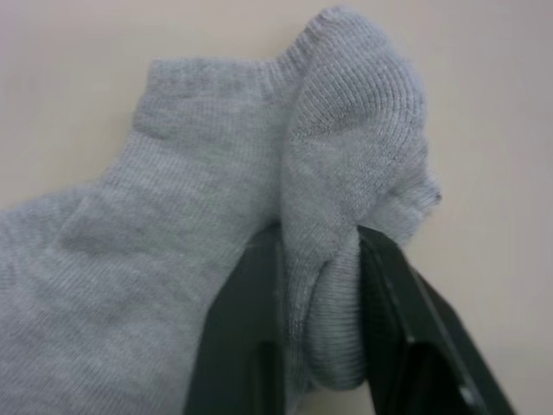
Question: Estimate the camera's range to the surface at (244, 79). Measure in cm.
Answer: 9.9

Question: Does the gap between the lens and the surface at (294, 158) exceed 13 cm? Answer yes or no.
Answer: no

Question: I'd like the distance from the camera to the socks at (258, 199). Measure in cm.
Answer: 9.4

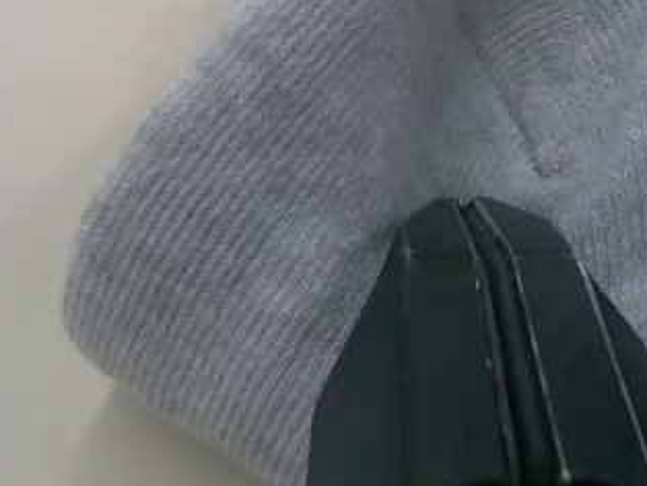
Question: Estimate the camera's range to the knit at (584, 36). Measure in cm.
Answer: 10.2

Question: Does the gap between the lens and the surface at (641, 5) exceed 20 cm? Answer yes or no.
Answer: no

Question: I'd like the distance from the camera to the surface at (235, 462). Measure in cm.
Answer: 9.0

